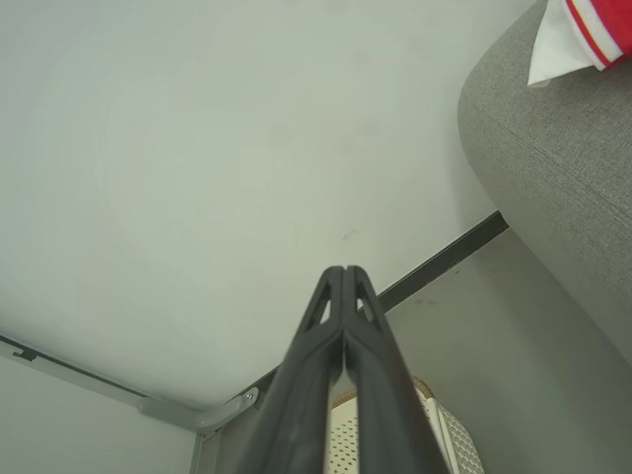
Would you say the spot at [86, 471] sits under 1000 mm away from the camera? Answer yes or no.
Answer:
yes
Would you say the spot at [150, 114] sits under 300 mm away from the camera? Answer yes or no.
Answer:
no
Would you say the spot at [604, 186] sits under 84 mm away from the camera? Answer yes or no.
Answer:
no
